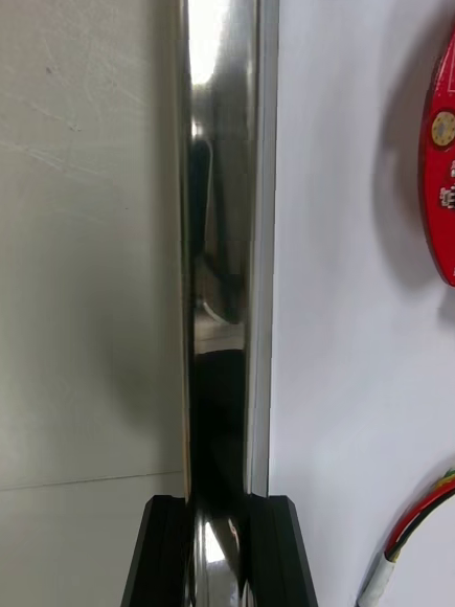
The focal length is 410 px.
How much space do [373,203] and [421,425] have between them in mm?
74

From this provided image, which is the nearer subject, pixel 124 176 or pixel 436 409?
pixel 124 176

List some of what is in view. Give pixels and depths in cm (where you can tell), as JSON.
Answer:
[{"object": "metal tray", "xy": [224, 181]}, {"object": "table", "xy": [73, 233], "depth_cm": 9.9}]

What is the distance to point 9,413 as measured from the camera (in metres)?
0.112

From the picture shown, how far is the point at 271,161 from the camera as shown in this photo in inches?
3.93

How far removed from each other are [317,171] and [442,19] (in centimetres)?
4.4

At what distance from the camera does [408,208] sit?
0.359ft

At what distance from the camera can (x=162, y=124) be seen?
94mm

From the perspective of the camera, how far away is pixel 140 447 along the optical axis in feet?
0.397

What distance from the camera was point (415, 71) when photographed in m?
0.099

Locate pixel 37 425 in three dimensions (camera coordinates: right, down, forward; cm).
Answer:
(-5.4, 3.4, 11.4)

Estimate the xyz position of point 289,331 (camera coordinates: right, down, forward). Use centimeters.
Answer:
(1.7, 0.8, 11.6)

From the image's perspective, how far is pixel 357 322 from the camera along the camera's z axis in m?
0.118

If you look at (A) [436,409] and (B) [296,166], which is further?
(A) [436,409]

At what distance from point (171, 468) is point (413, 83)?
0.123 metres

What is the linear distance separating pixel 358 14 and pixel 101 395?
113 millimetres

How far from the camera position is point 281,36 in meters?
0.092
